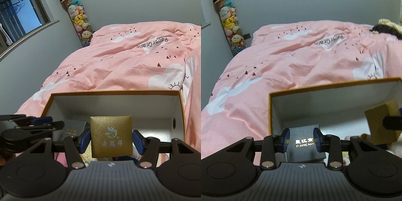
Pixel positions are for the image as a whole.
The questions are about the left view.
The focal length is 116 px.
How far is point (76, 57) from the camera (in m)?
0.600
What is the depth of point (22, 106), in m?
0.353
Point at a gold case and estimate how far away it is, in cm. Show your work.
Pixel: (111, 136)
Opposite edges: (110, 116), (111, 157)
Apparent size = √((111 - 110)² + (157 - 116)²) = 41 px
Real size ≈ 5.2 cm
Distance from the camera = focal length · real size / apparent size = 116 · 5.2 / 41 = 14.7 cm
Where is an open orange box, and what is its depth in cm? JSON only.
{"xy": [182, 108], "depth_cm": 16.1}
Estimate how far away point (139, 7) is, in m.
1.148
